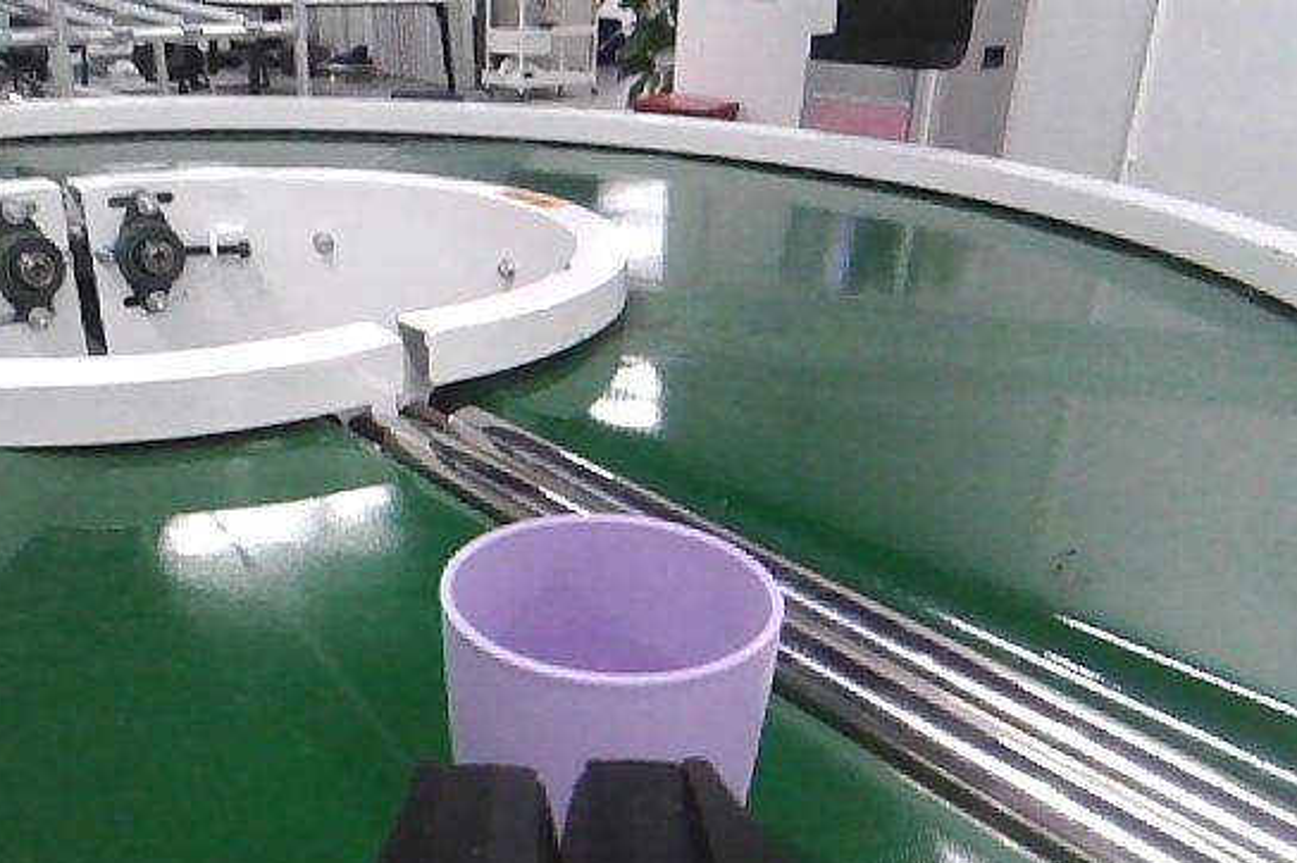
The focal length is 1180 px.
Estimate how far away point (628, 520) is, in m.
0.297
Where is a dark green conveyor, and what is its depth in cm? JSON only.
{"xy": [115, 692], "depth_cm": 40.3}
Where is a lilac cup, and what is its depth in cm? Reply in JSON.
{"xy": [604, 637], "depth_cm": 30.9}
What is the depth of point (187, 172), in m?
1.070
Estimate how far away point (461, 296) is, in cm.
106.4
